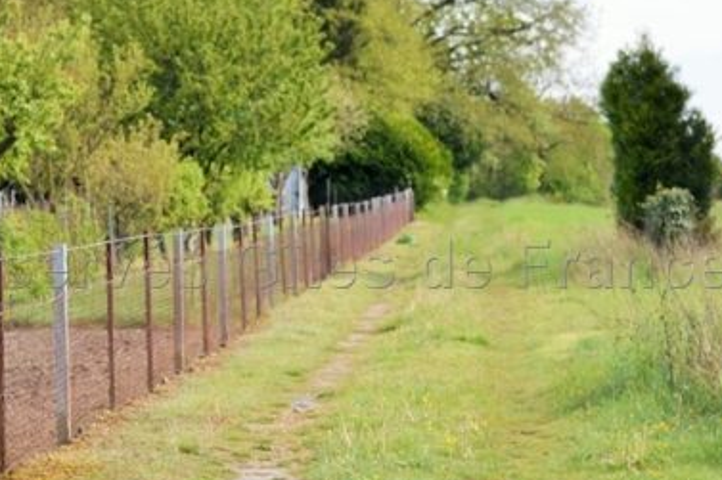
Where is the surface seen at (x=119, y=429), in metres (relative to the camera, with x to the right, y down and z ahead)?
(-1.97, 1.55, 15.99)

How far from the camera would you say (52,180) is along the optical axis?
1314 inches

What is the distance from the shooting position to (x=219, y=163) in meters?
38.9

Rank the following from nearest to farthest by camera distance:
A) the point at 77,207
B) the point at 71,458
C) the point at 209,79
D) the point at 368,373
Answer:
the point at 71,458, the point at 368,373, the point at 77,207, the point at 209,79

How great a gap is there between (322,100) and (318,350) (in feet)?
67.4

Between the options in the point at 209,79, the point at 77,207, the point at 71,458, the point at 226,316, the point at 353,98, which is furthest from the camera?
the point at 353,98

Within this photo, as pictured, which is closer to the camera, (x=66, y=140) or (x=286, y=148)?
(x=66, y=140)

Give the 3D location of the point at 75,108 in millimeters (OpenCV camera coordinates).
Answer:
(-4937, -2288, 33843)

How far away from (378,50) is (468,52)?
39.1 ft

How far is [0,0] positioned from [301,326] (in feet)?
83.4

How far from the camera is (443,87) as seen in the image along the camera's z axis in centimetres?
7461

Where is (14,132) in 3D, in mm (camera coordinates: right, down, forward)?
(-5228, -1619, 29463)

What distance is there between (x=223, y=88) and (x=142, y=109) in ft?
8.33

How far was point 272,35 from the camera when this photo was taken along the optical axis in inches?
1547

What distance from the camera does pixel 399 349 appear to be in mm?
23314

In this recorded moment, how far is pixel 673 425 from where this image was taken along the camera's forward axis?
15417 millimetres

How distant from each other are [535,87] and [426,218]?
21.2 feet

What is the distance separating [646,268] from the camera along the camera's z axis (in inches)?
1279

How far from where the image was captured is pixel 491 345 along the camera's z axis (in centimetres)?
2423

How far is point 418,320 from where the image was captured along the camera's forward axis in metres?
26.6

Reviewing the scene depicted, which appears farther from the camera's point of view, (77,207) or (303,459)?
(77,207)

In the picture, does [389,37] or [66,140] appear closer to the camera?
[66,140]

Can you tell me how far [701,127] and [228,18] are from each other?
9.70 metres
